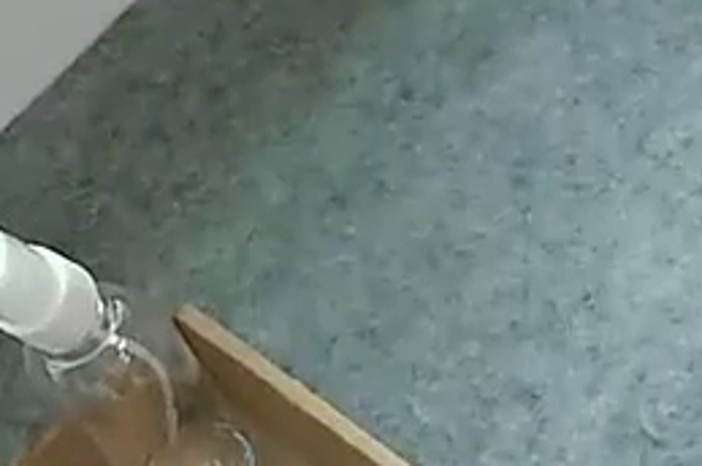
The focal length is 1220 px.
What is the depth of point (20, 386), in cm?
43.3
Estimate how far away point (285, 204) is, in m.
0.44
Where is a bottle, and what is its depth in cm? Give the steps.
Position in the image: (115, 358)
Opposite edges: (64, 403), (162, 313)
Size in pixels = √((162 - 64)² + (403 - 313)²) = 133 px
Real size ≈ 3.5 cm
Distance = focal length × real size / size in pixels = 1220 × 3.5 / 133 = 32.1 cm
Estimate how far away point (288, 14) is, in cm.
48.3
